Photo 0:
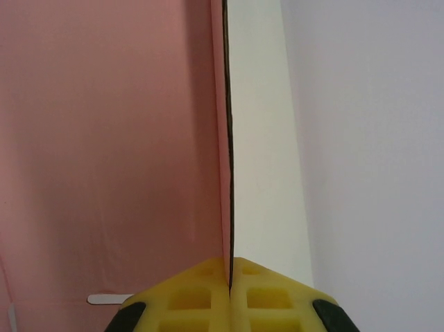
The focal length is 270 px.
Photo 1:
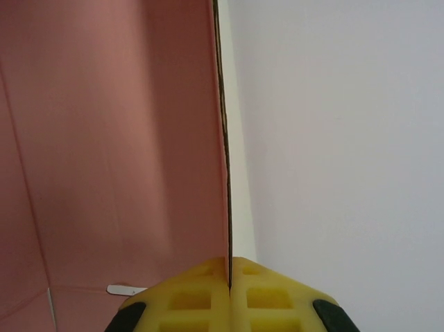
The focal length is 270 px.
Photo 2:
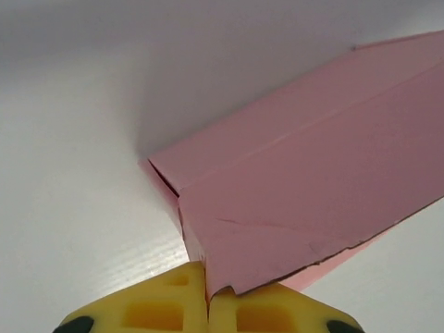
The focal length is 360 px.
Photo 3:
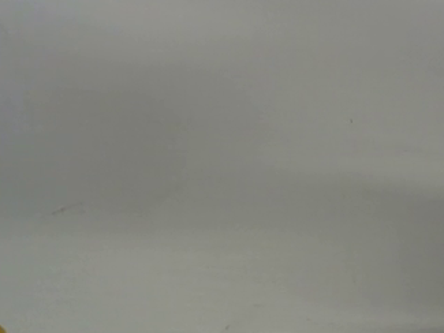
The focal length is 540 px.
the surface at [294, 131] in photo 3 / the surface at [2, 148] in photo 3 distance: 0.15 m
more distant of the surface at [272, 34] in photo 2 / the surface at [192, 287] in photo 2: the surface at [272, 34] in photo 2
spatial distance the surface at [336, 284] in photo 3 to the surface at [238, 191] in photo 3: 0.07 m
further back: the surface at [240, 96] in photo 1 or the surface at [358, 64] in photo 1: the surface at [240, 96] in photo 1
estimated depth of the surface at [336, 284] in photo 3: 0.27 m
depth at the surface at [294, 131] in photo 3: 0.30 m
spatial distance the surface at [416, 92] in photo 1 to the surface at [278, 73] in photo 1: 0.20 m
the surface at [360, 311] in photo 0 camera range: 0.50 m
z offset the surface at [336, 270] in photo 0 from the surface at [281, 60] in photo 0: 0.08 m
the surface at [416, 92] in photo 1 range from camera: 0.38 m
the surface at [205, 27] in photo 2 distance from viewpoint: 0.19 m
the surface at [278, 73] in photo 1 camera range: 0.43 m
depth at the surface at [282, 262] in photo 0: 0.40 m
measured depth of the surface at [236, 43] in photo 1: 0.44 m
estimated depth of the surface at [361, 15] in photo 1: 0.37 m
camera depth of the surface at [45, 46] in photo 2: 0.17 m
